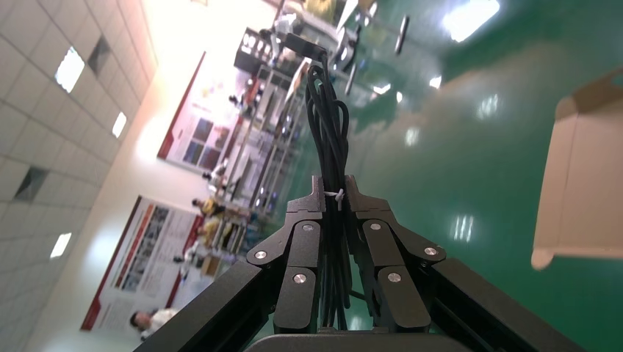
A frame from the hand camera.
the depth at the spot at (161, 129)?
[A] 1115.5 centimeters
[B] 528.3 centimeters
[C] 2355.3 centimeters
B
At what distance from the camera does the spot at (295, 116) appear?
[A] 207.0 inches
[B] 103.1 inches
A
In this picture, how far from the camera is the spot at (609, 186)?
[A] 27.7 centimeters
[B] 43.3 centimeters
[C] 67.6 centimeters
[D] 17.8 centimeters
B
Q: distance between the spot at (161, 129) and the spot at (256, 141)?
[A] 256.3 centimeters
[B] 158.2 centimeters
B
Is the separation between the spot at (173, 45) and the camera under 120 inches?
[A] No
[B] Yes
A
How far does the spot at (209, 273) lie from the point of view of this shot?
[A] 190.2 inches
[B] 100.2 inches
A
